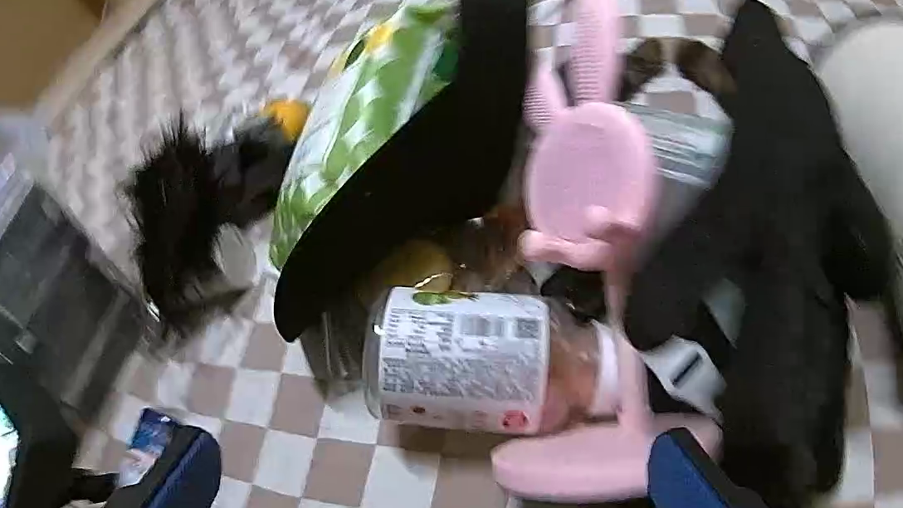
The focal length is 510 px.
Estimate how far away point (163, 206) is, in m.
0.360
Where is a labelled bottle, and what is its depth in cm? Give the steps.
Location: (456, 360)
Edge pixels: (487, 430), (496, 293)
Apparent size = sqrt((496 - 487)^2 + (430 - 293)^2) = 137 px
Real size ≈ 6.1 cm
Depth = focal length * real size / apparent size = 510 * 6.1 / 137 = 22.7 cm
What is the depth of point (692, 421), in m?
0.195
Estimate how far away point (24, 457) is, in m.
0.147
